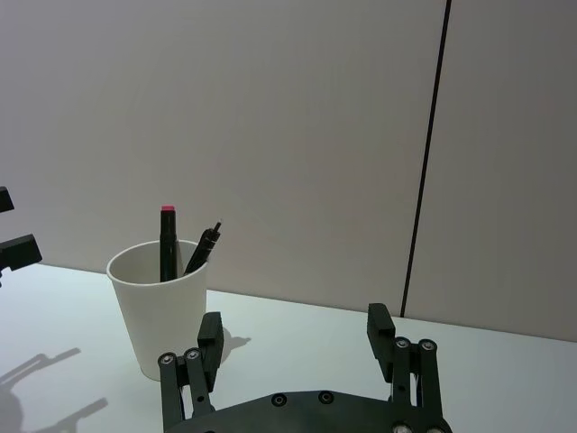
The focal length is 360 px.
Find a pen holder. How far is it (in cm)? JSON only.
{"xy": [162, 306], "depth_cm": 29.4}
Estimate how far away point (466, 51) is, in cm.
32.8
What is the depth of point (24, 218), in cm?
53.3
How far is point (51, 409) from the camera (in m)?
0.320
